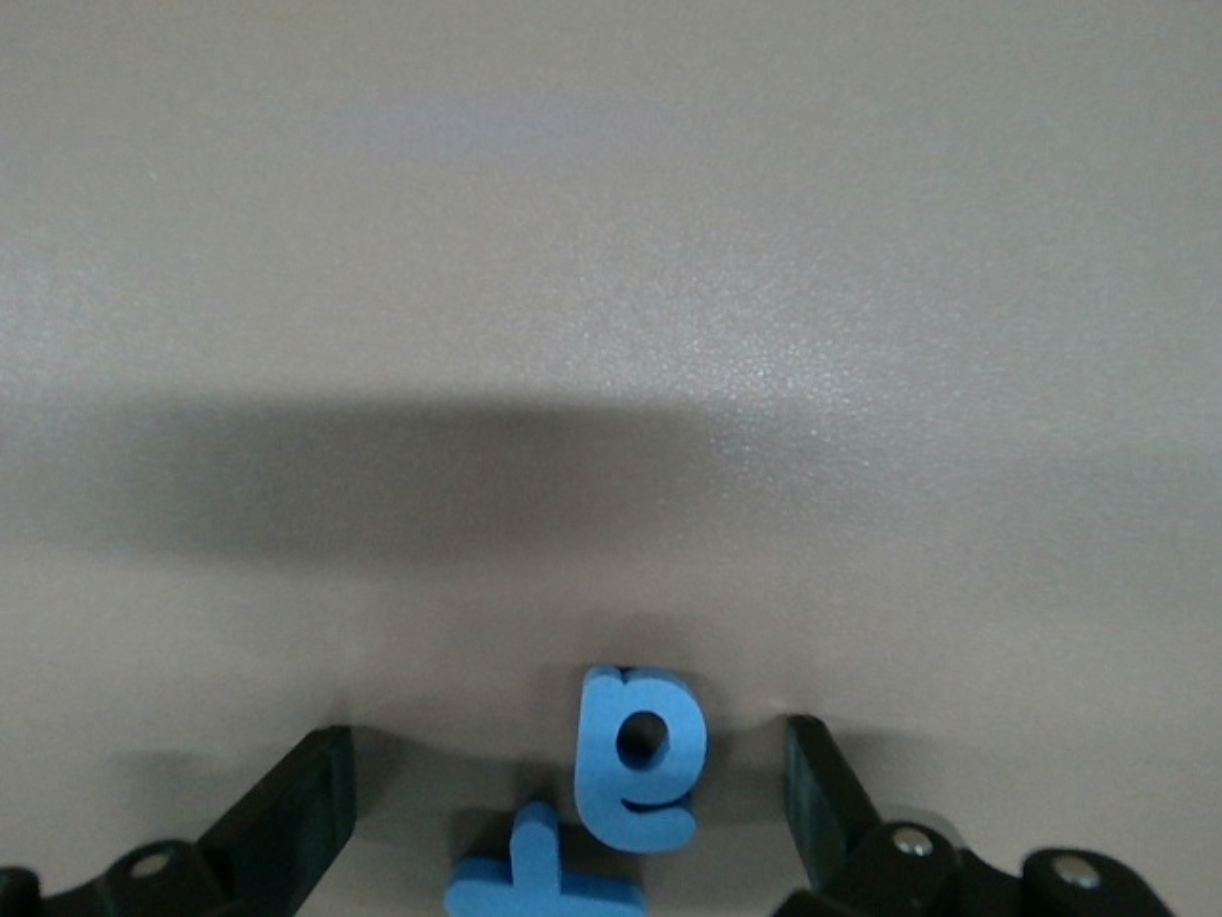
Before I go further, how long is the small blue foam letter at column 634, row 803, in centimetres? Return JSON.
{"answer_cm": 3.4}
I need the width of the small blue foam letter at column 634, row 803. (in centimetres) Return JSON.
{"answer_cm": 2.3}
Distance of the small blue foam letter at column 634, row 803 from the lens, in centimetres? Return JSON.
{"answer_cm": 13.8}
